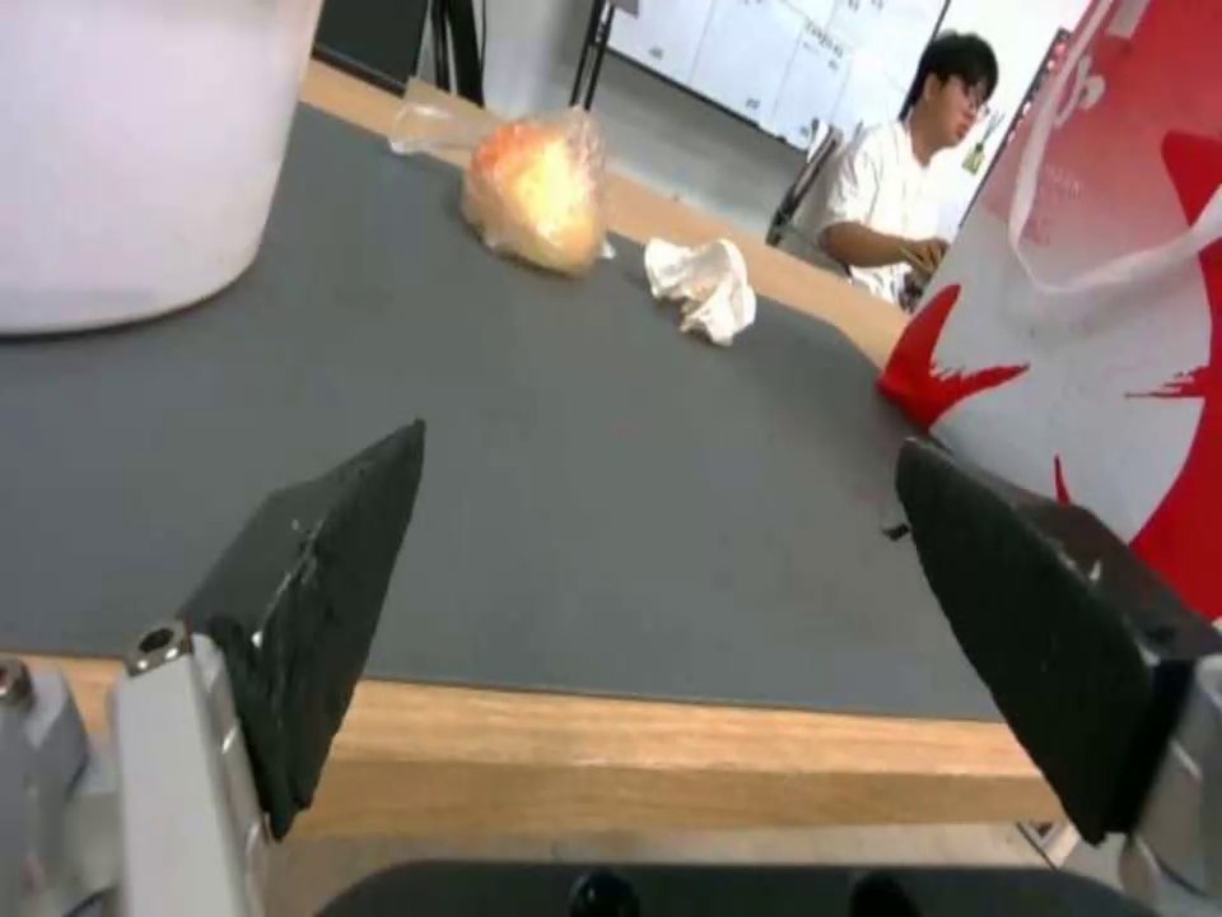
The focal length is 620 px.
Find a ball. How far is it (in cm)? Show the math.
Location: (536, 192)
Edges: (462, 194), (602, 191)
Apparent size = sqrt((602 - 462)**2 + (194 - 191)**2) = 140 px
Real size ~ 8.8 cm
Distance = focal length * real size / apparent size = 620 * 8.8 / 140 = 39.0 cm
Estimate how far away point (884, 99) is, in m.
3.051
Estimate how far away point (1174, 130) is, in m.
0.319
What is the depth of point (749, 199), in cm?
326.0
